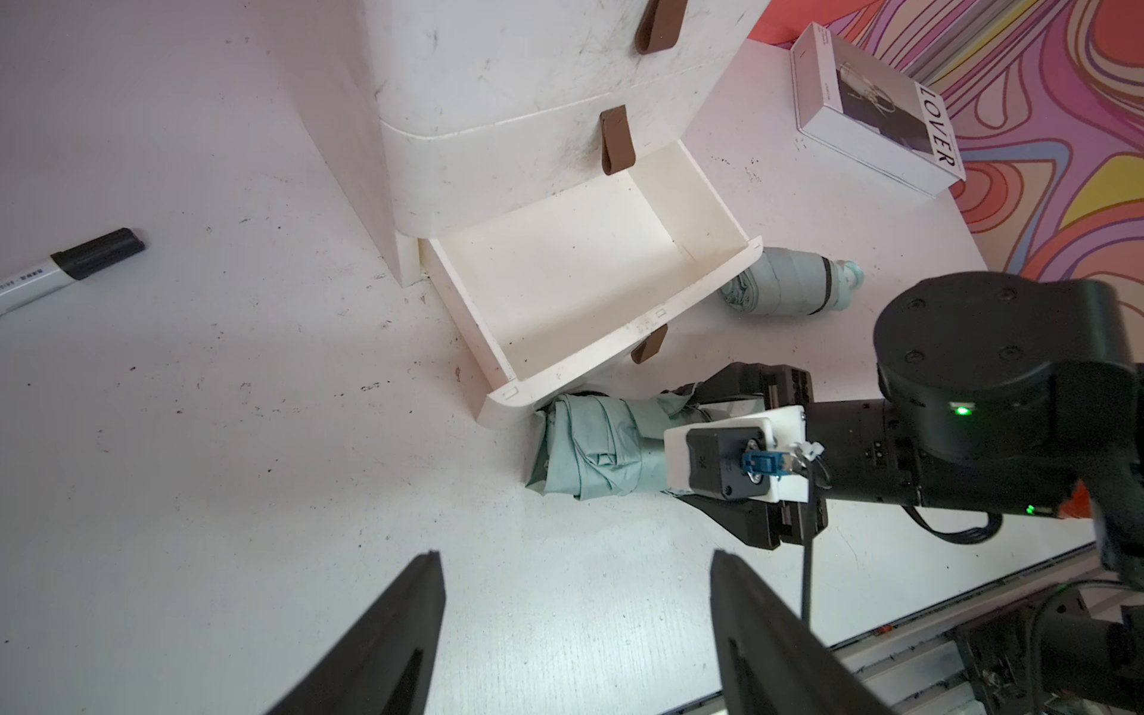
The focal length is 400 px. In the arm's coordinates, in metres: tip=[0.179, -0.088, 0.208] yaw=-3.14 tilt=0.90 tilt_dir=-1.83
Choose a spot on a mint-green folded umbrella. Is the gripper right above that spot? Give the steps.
Mint-green folded umbrella: at (594, 454)
Where the gripper would land: (481, 544)
Gap right in the picture ~ 0.063 m
Gap up in the picture ~ 0.052 m
Picture right, in the arm's axes = (cos(yaw), sin(yaw)) = (cos(-3.14), sin(-3.14)) = (-1.000, -0.002)
Picture up, in the arm's axes = (-sin(yaw), cos(yaw)) = (0.002, -1.000)
Move = gap right * picture right + gap up * picture up = 0.063 * (-1.000, -0.002) + 0.052 * (0.002, -1.000) = (-0.063, -0.052) m
New position = tip + move = (0.179, -0.088) + (-0.063, -0.052) = (0.116, -0.140) m
Length of the move = sqrt((-0.063)**2 + (-0.052)**2) = 0.082 m
Lined up (within 0.02 m)? 0.082 >= 0.02, so no
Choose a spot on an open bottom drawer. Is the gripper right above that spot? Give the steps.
Open bottom drawer: at (570, 278)
Where the gripper would land: (481, 544)
Gap right in the picture ~ 0.059 m
Gap up in the picture ~ 0.203 m
Picture right, in the arm's axes = (cos(yaw), sin(yaw)) = (cos(-3.14), sin(-3.14)) = (-1.000, -0.002)
Picture up, in the arm's axes = (-sin(yaw), cos(yaw)) = (0.002, -1.000)
Move = gap right * picture right + gap up * picture up = 0.059 * (-1.000, -0.002) + 0.203 * (0.002, -1.000) = (-0.059, -0.203) m
New position = tip + move = (0.179, -0.088) + (-0.059, -0.203) = (0.120, -0.291) m
Length of the move = sqrt((-0.059)**2 + (-0.203)**2) = 0.211 m
Lined up (within 0.02 m)? 0.211 >= 0.02, so no
